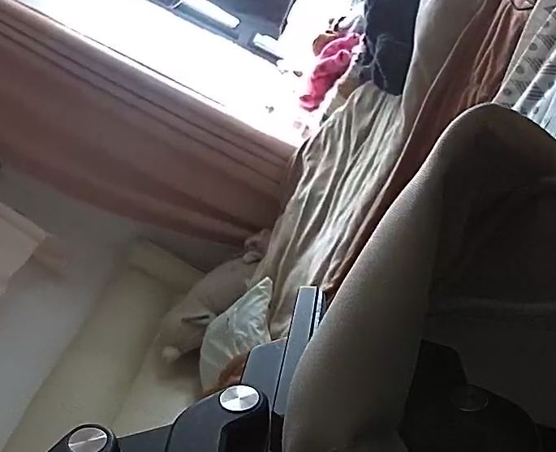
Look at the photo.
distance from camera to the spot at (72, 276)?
2.02m.
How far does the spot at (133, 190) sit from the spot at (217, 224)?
0.38m.
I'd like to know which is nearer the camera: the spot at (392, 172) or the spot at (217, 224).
The spot at (392, 172).
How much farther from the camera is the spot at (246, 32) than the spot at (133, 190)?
0.49m.
